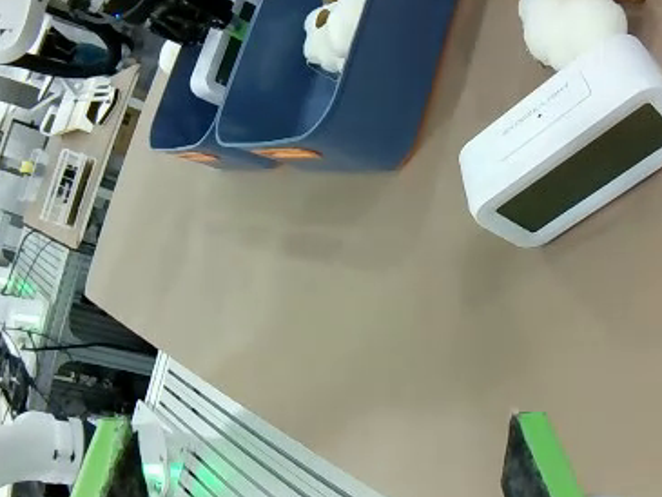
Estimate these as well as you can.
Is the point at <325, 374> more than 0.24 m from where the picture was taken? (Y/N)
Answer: Y
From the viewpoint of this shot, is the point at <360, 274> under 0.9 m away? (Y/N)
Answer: Y
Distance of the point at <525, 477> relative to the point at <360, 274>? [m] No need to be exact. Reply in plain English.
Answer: About 0.44 m.
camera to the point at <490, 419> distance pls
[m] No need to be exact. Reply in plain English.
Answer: Looks like 0.41 m.
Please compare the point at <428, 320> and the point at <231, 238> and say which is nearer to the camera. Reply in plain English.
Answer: the point at <428, 320>
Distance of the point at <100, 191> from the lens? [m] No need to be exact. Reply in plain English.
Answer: Roughly 2.03 m from the viewpoint.
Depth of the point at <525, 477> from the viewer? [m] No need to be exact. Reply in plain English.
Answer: 0.12 m from the camera.
